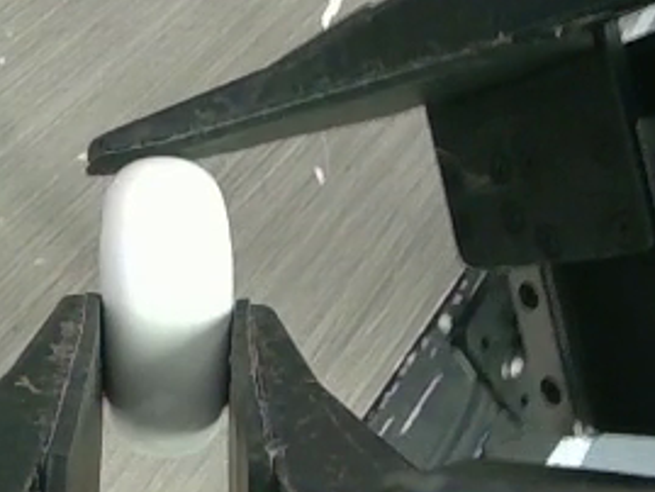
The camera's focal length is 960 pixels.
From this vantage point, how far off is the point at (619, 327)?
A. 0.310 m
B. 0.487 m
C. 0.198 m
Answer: C
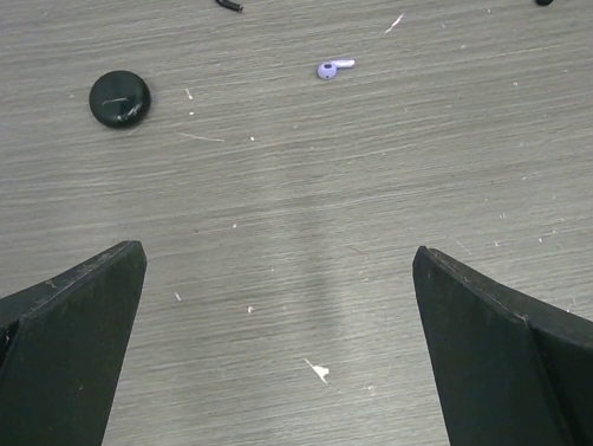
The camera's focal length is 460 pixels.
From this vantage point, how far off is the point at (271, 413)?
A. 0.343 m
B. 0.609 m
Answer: A
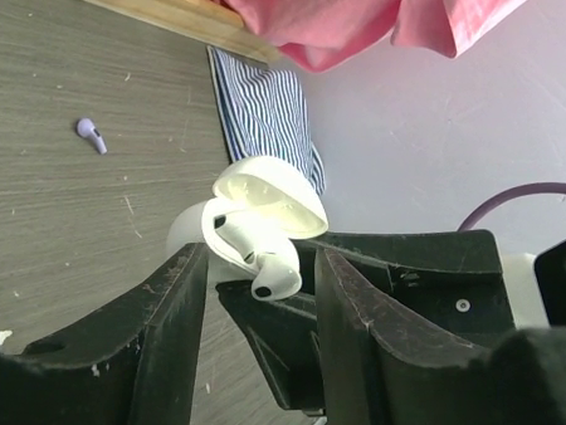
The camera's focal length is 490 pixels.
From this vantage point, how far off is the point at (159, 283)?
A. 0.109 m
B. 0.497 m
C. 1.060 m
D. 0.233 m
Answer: A
